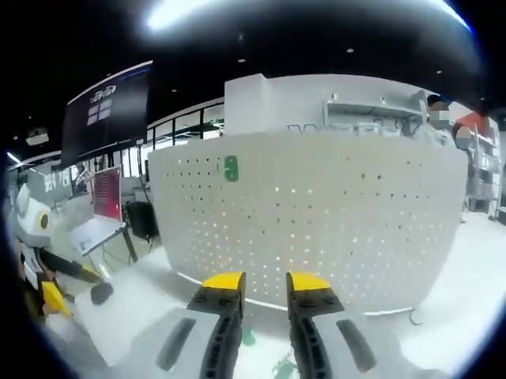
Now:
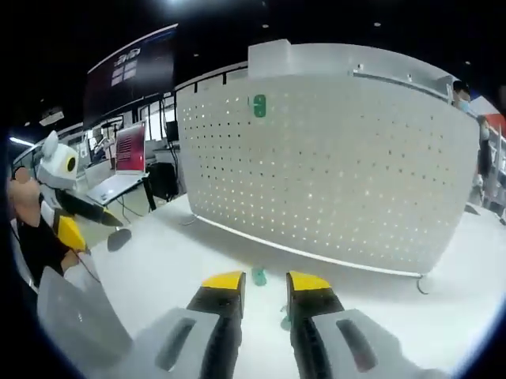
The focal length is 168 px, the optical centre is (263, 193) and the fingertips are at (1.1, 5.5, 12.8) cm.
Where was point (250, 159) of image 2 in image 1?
[225, 217]
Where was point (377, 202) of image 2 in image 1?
[366, 246]
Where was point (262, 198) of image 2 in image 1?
[240, 252]
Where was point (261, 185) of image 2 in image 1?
[238, 241]
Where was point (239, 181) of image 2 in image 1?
[216, 237]
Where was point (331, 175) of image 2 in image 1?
[314, 225]
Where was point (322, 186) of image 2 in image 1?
[304, 237]
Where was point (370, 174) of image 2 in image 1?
[355, 220]
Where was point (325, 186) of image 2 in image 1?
[308, 237]
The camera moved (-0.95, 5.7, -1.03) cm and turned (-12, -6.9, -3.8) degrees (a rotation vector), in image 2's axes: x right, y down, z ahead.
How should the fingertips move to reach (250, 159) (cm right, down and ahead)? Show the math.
Match in image 1: (225, 217)
Lens distortion: too large to triangulate
Depth by eye ≈ 33.6 cm
Right of the camera ≈ -2.7 cm
Down from the camera ≈ -7.1 cm
Offset = (right, down, depth) - fingertips = (-2.7, -7.1, 33.6) - (1.1, 5.5, 12.8) = (-3.8, -12.6, 20.8) cm
Would closing now pinch that exact spot? no
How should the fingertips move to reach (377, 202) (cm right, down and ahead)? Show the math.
Match in image 1: (366, 246)
Lens distortion: too large to triangulate
Depth by eye ≈ 24.5 cm
Right of the camera ≈ 20.0 cm
Down from the camera ≈ 1.5 cm
Offset = (right, down, depth) - fingertips = (20.0, 1.5, 24.5) - (1.1, 5.5, 12.8) = (18.9, -4.0, 11.7) cm
Would closing now pinch that exact spot? no
